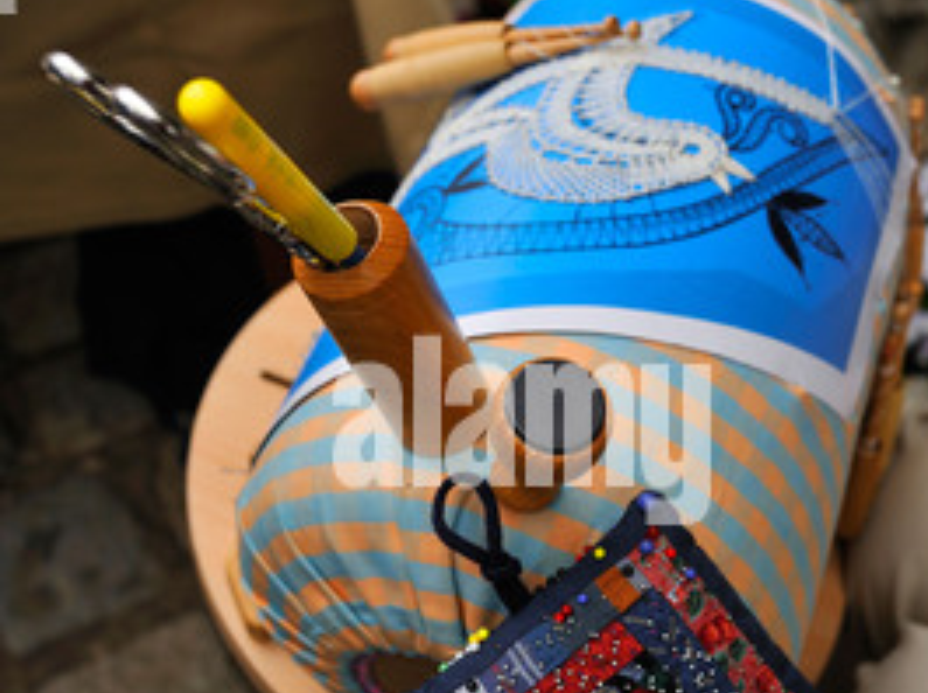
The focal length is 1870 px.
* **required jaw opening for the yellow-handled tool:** 13 millimetres
